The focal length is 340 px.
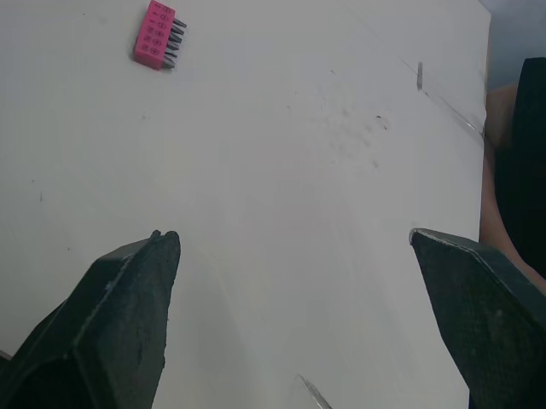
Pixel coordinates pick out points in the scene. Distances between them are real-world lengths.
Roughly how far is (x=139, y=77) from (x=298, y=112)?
0.369 feet

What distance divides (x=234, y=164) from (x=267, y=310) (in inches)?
3.39

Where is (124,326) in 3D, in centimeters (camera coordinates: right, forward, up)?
(-2.7, 6.2, -2.3)

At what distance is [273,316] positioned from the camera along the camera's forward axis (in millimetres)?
177

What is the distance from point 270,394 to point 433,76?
39.3cm

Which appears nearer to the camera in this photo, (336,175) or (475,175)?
(336,175)

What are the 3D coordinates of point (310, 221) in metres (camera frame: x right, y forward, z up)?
(0.024, 0.217, -0.012)

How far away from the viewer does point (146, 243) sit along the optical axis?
0.260 feet

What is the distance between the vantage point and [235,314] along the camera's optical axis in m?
0.167

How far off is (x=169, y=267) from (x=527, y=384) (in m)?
0.081

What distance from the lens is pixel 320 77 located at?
0.284 m

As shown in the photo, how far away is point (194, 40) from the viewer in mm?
222

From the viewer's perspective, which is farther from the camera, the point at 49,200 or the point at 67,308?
the point at 49,200

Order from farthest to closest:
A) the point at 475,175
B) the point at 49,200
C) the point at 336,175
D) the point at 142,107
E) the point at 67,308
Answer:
the point at 475,175 > the point at 336,175 > the point at 142,107 > the point at 49,200 > the point at 67,308

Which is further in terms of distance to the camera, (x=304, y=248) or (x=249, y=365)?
(x=304, y=248)

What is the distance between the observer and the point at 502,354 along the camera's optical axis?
61 mm

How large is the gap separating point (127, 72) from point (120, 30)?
29mm

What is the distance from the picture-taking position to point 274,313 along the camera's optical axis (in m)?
0.178

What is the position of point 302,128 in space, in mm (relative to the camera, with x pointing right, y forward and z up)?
(21, 248, 54)

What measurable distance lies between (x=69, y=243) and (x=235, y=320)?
0.271 feet

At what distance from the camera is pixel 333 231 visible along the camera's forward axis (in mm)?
222

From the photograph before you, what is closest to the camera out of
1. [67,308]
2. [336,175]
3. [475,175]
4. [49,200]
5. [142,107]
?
[67,308]

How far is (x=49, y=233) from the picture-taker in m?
0.141
